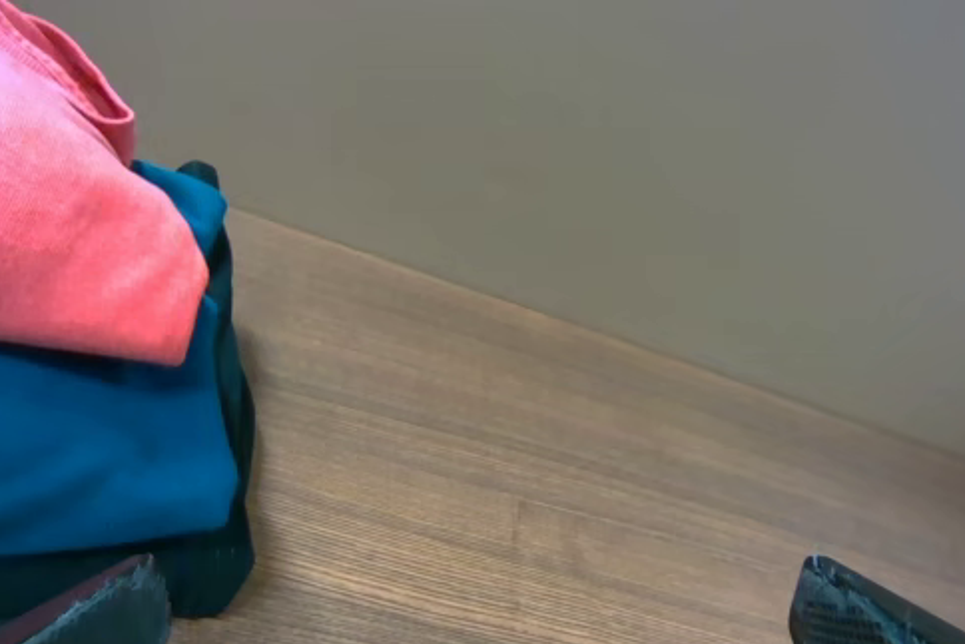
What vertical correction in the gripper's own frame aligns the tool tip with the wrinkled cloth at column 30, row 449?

3.2 cm down

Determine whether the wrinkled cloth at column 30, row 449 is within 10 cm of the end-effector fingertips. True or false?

false

